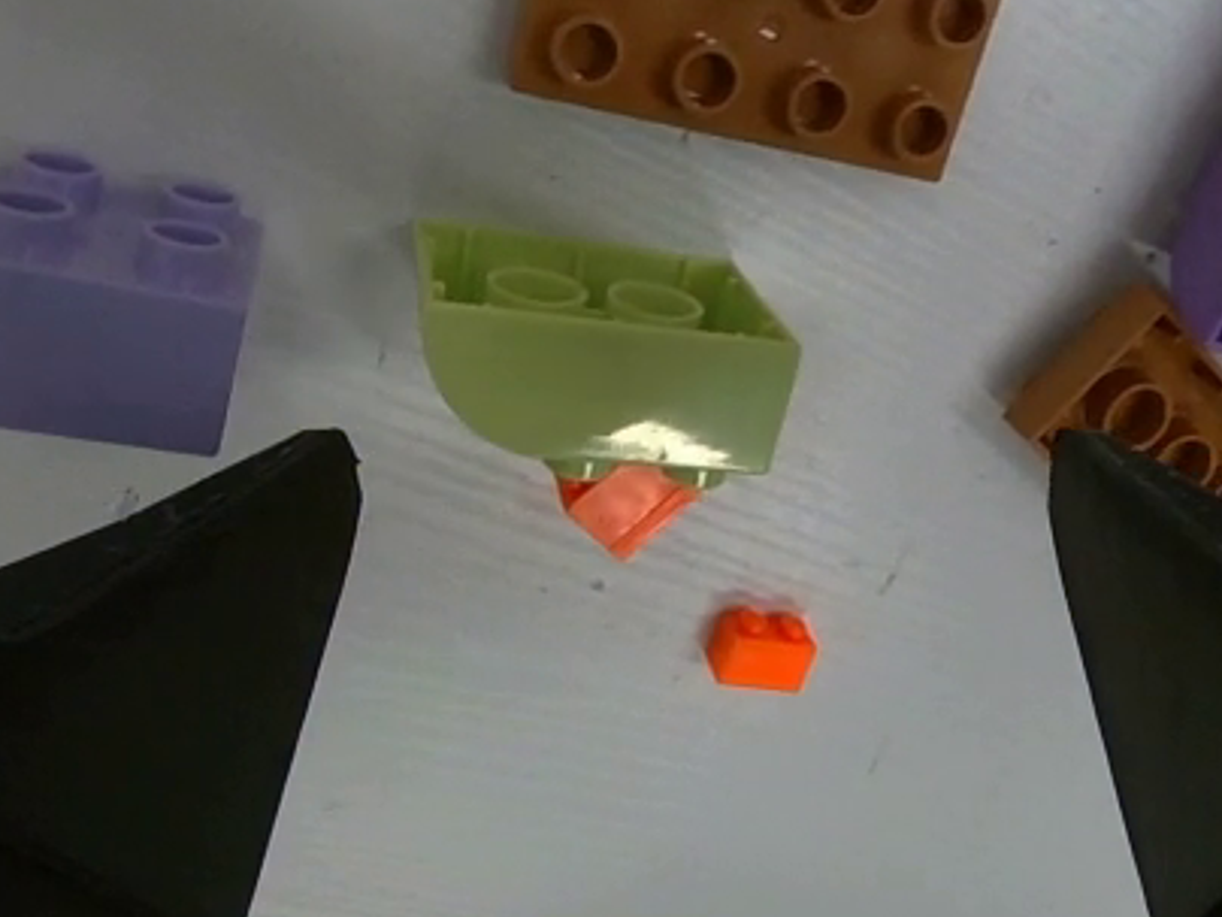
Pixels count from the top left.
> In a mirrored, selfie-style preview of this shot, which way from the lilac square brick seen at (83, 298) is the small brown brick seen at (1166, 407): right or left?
left
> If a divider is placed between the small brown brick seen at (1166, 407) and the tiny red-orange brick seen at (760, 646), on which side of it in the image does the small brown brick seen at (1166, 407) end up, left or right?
right
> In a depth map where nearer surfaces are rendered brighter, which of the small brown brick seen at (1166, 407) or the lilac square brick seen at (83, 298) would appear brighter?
the lilac square brick
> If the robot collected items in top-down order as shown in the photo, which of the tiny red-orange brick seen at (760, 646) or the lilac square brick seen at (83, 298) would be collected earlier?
the lilac square brick
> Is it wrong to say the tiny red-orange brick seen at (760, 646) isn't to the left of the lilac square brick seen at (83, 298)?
no
